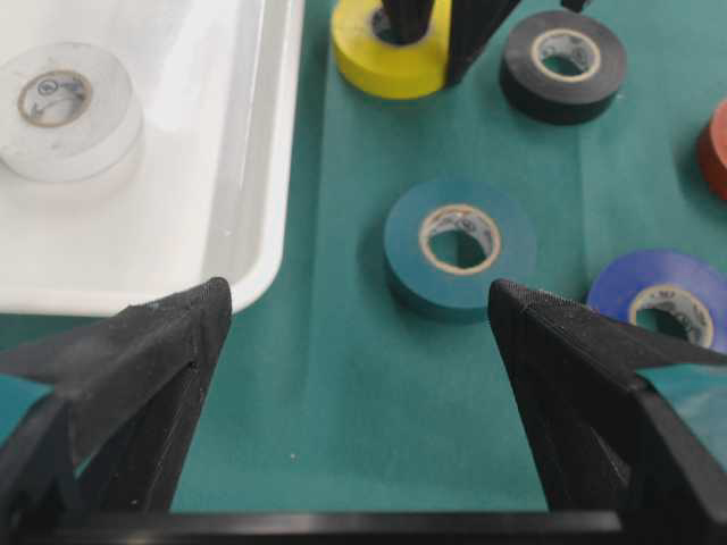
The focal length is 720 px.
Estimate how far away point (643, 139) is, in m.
0.386
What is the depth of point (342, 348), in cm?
32.8
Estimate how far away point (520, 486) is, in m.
0.302
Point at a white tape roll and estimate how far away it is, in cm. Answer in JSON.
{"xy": [72, 116], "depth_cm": 36.6}
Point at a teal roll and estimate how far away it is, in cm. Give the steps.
Position in the image: (445, 292)
Opposite edges: (385, 250), (535, 250)
Size in pixels = 535 - 385 = 150 px
Physical size ≈ 6.9 cm
Distance = focal length · physical size / size in pixels = 720 · 6.9 / 150 = 33.1 cm
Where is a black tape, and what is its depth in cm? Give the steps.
Position in the image: (557, 99)
Opposite edges: (504, 48), (620, 87)
Size in pixels = √((620 - 504)² + (87 - 48)²) = 122 px
Physical size ≈ 6.4 cm
Distance = focal length · physical size / size in pixels = 720 · 6.4 / 122 = 37.8 cm
